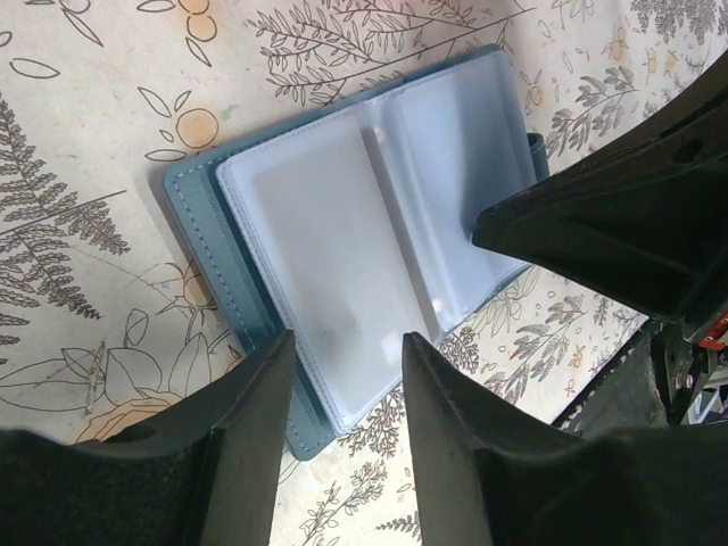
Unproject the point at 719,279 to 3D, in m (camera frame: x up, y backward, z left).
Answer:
(-0.002, -0.159, -0.115)

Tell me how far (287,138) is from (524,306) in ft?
0.501

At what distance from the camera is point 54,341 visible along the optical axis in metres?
0.123

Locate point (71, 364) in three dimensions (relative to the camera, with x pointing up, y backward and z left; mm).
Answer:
(-24, -125, 76)

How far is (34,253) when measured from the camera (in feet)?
0.391

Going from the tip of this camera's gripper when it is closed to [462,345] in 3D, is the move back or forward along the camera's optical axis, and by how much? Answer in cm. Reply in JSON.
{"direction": "forward", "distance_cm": 7.0}

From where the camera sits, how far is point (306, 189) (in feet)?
0.504

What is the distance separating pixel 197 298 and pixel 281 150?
2.01 inches

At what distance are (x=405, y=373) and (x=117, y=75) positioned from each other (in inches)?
4.40

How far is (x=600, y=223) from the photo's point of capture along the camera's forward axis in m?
0.179

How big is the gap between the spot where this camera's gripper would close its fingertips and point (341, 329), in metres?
0.016

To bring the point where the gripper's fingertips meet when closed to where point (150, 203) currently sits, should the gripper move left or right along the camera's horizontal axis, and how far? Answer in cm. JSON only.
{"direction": "left", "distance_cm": 5.5}

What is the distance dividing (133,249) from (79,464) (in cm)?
10.4

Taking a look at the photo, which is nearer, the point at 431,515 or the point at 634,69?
the point at 431,515

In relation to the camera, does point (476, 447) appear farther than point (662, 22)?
No

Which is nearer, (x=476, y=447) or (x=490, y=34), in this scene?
(x=476, y=447)

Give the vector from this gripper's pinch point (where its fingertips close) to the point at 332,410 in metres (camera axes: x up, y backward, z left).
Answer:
(-0.026, -0.015, 0.006)

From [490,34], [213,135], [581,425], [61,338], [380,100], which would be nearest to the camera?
[61,338]

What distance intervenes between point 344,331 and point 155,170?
0.077 metres

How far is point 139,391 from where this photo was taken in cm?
13.6

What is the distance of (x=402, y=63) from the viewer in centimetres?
18.8

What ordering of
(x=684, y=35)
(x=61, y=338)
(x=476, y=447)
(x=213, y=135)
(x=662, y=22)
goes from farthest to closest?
(x=684, y=35)
(x=662, y=22)
(x=213, y=135)
(x=61, y=338)
(x=476, y=447)

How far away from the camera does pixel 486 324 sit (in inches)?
8.98

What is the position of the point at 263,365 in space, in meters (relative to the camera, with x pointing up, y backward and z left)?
(-0.021, -0.109, 0.023)

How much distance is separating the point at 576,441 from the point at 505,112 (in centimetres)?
16.1

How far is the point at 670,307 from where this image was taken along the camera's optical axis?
7.00 inches

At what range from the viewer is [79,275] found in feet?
0.411
